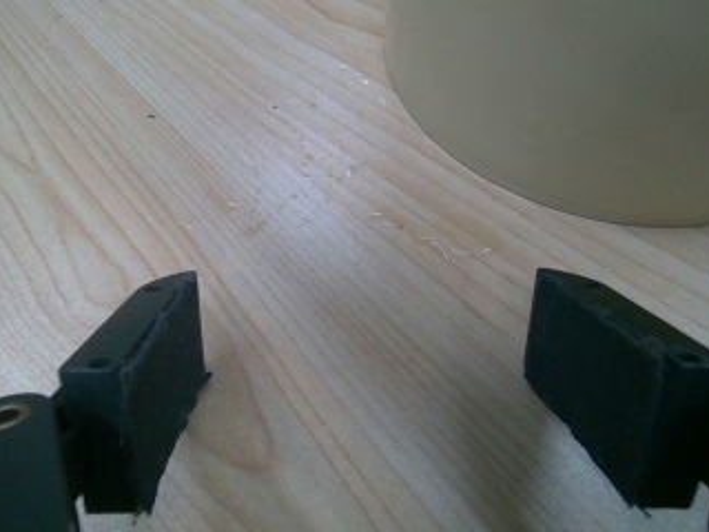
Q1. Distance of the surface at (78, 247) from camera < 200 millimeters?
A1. Yes.

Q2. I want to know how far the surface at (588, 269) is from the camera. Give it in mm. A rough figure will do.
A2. Approx. 121 millimeters.

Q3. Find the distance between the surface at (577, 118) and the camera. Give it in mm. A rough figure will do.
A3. Approx. 107 millimeters.

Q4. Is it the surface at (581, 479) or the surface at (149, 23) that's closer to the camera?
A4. The surface at (581, 479).

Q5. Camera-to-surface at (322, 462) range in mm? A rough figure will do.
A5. Approx. 95 millimeters.

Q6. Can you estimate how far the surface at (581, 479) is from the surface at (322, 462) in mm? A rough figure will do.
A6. Approx. 50 millimeters.

